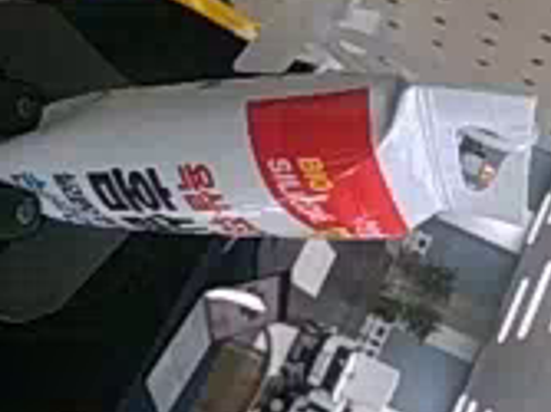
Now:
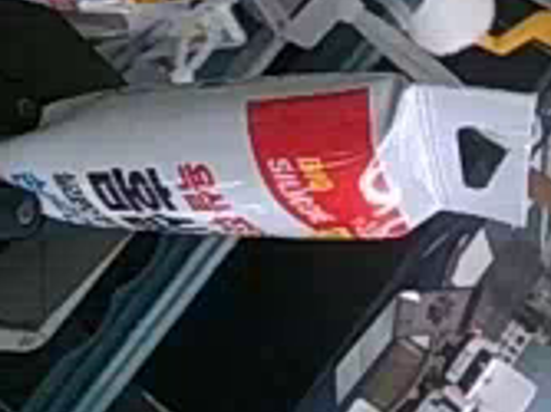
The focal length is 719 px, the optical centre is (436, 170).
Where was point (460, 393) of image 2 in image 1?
[326, 395]
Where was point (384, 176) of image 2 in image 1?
moved
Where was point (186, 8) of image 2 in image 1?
out of view
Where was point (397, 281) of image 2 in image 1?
[199, 280]
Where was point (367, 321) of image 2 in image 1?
[174, 325]
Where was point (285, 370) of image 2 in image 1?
[96, 395]
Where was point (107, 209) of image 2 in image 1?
on the gripper
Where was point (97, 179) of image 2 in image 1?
on the gripper
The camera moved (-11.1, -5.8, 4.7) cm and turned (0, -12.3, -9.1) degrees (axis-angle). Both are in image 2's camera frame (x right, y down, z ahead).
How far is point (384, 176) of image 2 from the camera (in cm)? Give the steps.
Match in image 1: it moved, so can't triangulate
Estimated depth ≈ 9.3 cm
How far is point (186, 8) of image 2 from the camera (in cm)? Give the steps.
Match in image 1: out of view, so can't triangulate
Estimated depth ≈ 32.5 cm
